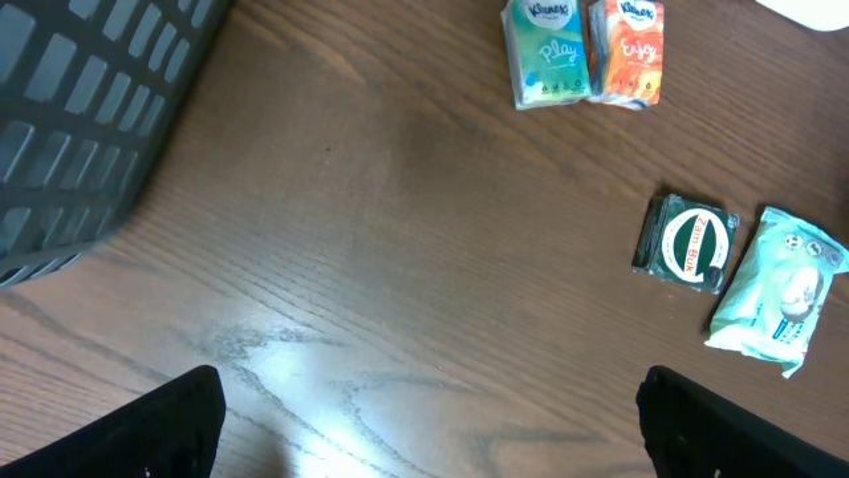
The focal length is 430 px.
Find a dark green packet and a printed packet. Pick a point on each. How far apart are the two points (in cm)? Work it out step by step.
Dark green packet: pixel (687, 227), depth: about 32.3 cm
Printed packet: pixel (626, 20), depth: about 30.2 cm
Gap across the image: about 15.6 cm
Depth gap = 32.3 - 30.2 = 2.1 cm
Straight-line distance = sqrt(gap across the image^2 + depth gap^2) = sqrt(15.6^2 + 2.1^2) = 15.7 cm
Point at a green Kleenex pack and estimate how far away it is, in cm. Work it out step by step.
Position in the image: (544, 25)
Opposite edges: (508, 56), (583, 46)
Span in the image = sqrt((583 - 508)^2 + (56 - 46)^2) = 76 px
Physical span: about 5.3 cm
Depth = focal length * physical span / span in the image = 430 * 5.3 / 76 = 30.0 cm
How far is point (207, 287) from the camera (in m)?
0.308
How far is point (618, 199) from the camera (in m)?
0.342
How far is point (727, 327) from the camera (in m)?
0.335
